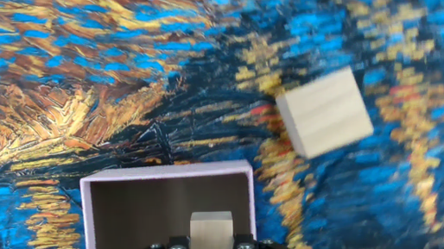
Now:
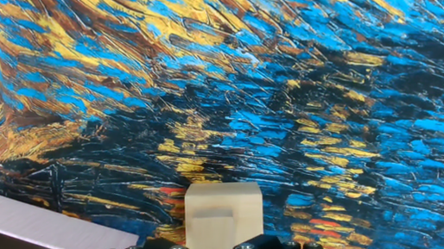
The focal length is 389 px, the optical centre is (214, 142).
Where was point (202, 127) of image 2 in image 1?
[268, 44]
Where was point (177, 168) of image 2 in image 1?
[259, 88]
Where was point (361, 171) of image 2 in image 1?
[417, 32]
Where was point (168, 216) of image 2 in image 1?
[266, 132]
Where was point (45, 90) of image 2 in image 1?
[125, 60]
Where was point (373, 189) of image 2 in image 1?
[432, 44]
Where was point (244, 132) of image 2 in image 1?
[306, 34]
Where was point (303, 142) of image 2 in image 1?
[359, 25]
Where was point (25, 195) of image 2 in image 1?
[138, 160]
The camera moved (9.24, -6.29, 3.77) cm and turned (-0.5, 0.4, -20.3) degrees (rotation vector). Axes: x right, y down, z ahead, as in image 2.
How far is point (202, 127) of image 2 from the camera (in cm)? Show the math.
Match in image 1: (268, 44)
Lens distortion: small
With the camera's turn undone = (268, 44) rotated by (0.5, -0.4, 20.3) degrees = (297, 65)
Parallax in x = 297 - 202 = 95 px
Pixels from centre = 297 - 214 = 83 px
Depth = (focal length · move right - pixels from centre · move ahead) / parallax = (389 · 9.24 - 83 · 3.77) / 95 = (3594.36 - 312.91) / 95 = 3281.45 / 95 = 34.5 cm
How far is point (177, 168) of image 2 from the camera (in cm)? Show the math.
Match in image 1: (259, 88)
Lens distortion: small
With the camera's turn undone = (259, 88) rotated by (0.5, -0.4, 20.3) degrees = (273, 103)
Parallax in x = 273 - 177 = 96 px
Pixels from centre = 273 - 214 = 59 px
Depth = (focal length · move right - pixels from centre · move ahead) / parallax = (389 · 9.24 - 59 · 3.77) / 96 = (3594.36 - 222.43) / 96 = 3371.93 / 96 = 35.1 cm
